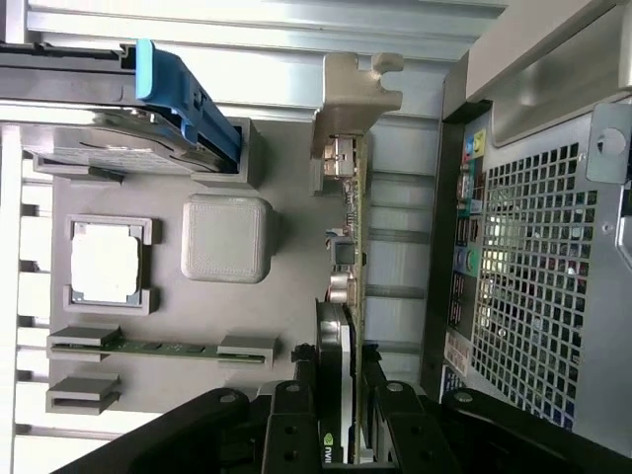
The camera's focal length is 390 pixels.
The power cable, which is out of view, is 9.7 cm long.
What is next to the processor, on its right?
A grey block with rounded corners is to the right of the processor.
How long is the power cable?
The power cable is 9.7 cm long.
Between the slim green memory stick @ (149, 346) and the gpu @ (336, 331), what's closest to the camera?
In this photo, of the slim green memory stick @ (149, 346) and the gpu @ (336, 331), the one closer to the camera is the gpu.
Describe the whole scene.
A black gripper reaches in from the bottom of the view and holds a graphics card upright. Behind it, a grey board on a ribbed metal surface carries computer parts in holders, including a processor, a memory stick and a drive with a blue end. A metal computer case with a mesh panel stands on the right.
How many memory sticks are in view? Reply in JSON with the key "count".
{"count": 1}
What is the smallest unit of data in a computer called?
A bit
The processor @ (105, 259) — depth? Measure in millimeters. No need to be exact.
The distance from the camera to the processor @ (105, 259) is 252 mm.
